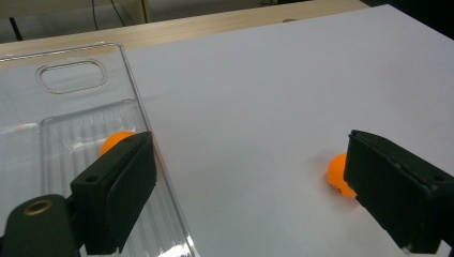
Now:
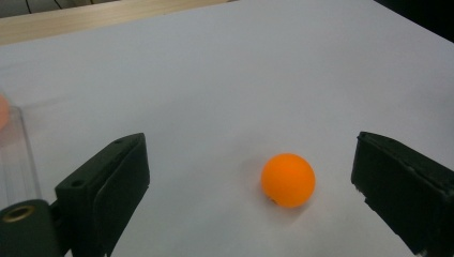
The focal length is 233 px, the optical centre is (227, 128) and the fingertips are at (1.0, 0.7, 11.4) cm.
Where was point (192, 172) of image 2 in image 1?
[268, 164]
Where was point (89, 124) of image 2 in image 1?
[186, 118]
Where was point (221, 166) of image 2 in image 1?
[291, 160]
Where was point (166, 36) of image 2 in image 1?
[237, 50]
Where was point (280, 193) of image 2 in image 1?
[341, 185]
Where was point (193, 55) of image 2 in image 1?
[261, 67]
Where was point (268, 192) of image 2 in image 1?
[333, 183]
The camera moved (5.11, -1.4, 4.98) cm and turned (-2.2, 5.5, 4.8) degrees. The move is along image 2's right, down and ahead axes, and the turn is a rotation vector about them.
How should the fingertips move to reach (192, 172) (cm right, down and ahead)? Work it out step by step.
Same point in image 1: (268, 164)
Lens distortion: small
Corrected for the turn = (268, 164) rotated by (2.2, -5.5, -4.8) degrees = (248, 152)
Shift in x = 248 - 192 = 56 px
Pixels from centre = 248 - 227 = 21 px
Depth = (focal length · move right - pixels from centre · move ahead) / shift = (233 · 5.11 - 21 · 4.98) / 56 = (1190.63 - 104.58) / 56 = 1086.05 / 56 = 19.4 cm
Right of the camera = (x - centre x) · depth / focal length = (192 - 227) · 19.4 / 233 = -2.9 cm
Down from the camera = (y - centre y) · depth / focal length = (172 - 128) · 19.4 / 233 = 3.7 cm
Offset = (right, down, depth) - fingertips = (-2.9, 3.7, 19.4) - (1.0, 0.7, 11.4) = (-3.9, 3.0, 8.0) cm
Is that point where the fingertips would close? no
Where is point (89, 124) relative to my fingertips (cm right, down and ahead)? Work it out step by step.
Same point in image 1: (186, 118)
Lens distortion: small
Corrected for the turn = (186, 118) rotated by (2.2, -5.5, -4.8) degrees = (161, 113)
Shift in x = 161 - 89 = 72 px
Pixels from centre = 161 - 227 = -66 px
Depth = (focal length · move right - pixels from centre · move ahead) / shift = (233 · 5.11 - (-66) · 4.98) / 72 = (1190.63 - (-328.68)) / 72 = 1519.31 / 72 = 21.1 cm
Right of the camera = (x - centre x) · depth / focal length = (89 - 227) · 21.1 / 233 = -12.5 cm
Down from the camera = (y - centre y) · depth / focal length = (124 - 128) · 21.1 / 233 = -0.4 cm
Offset = (right, down, depth) - fingertips = (-12.5, -0.4, 21.1) - (1.0, 0.7, 11.4) = (-13.5, -1.1, 9.7) cm
Is that point where the fingertips would close? no
